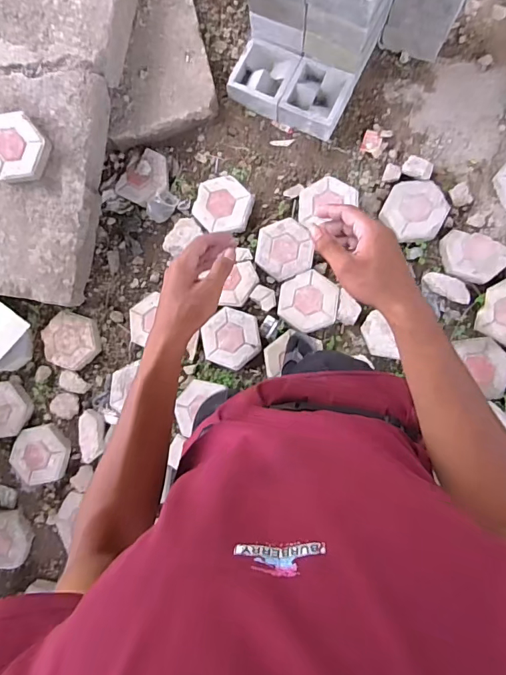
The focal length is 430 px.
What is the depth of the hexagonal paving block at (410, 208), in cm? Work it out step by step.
Opposite edges: (379, 211), (449, 211)
Real size ≈ 23.9 cm
Size in the image = 449 - 379 = 70 px
Depth = focal length · real size / size in the image = 430 · 23.9 / 70 = 146.8 cm
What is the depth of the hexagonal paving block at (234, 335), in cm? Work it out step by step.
Opposite edges: (231, 307), (231, 370)
Real size ≈ 22.1 cm
Size in the image = 370 - 307 = 63 px
Depth = focal length · real size / size in the image = 430 · 22.1 / 63 = 150.8 cm
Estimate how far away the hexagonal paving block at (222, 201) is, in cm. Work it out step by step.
Opposite edges: (192, 204), (253, 204)
Real size ≈ 22.1 cm
Size in the image = 253 - 192 = 61 px
Depth = focal length · real size / size in the image = 430 · 22.1 / 61 = 155.8 cm
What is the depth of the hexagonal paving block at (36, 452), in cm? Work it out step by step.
Opposite edges: (39, 425), (39, 486)
Real size ≈ 22.4 cm
Size in the image = 486 - 425 = 61 px
Depth = focal length · real size / size in the image = 430 · 22.4 / 61 = 157.9 cm
